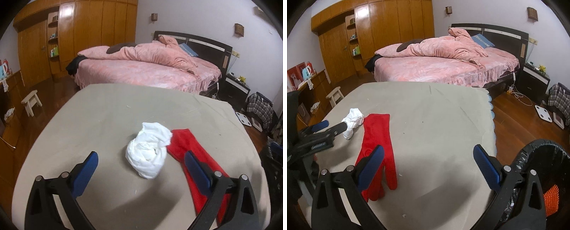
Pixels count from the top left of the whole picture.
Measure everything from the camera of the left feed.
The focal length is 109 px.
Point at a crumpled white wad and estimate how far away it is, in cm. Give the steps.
Position in the image: (148, 150)
Edges: (132, 139), (165, 158)
Apparent size = √((165 − 132)² + (158 − 139)²) = 38 px
Actual size ≈ 5.1 cm
Depth = focal length × actual size / apparent size = 109 × 5.1 / 38 = 14.6 cm
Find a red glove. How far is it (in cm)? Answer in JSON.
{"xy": [183, 142], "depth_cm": 17.1}
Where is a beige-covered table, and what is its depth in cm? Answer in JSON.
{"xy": [110, 115], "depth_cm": 23.7}
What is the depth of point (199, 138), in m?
0.199
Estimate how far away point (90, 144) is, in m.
0.176
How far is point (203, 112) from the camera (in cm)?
27.0
